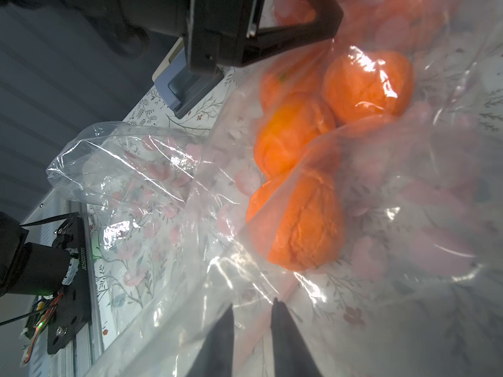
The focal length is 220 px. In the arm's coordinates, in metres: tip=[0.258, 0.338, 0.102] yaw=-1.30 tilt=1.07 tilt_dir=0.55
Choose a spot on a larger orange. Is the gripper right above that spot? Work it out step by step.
Larger orange: pixel (302, 117)
Going straight down, the gripper lands at: (309, 322)
Gap right in the picture ≈ 0.026 m, after correcting for the viewing angle (in raw pixels, the point is left of the landing spot)
Gap up in the picture ≈ 0.131 m
Picture right, in the arm's axes = (cos(yaw), sin(yaw)) = (cos(-1.30), sin(-1.30)) = (0.267, -0.964)
Picture up, in the arm's axes = (-sin(yaw), cos(yaw)) = (0.964, 0.267)
Move = gap right × picture right + gap up × picture up = 0.026 × (0.267, -0.964) + 0.131 × (0.964, 0.267) = (0.133, 0.010) m
New position = tip + move = (0.258, 0.338) + (0.133, 0.010) = (0.391, 0.348) m
Distance to move = √(0.133² + 0.010²) = 0.133 m
Lined up (within 0.02 m)? 0.133 ≥ 0.02, so no
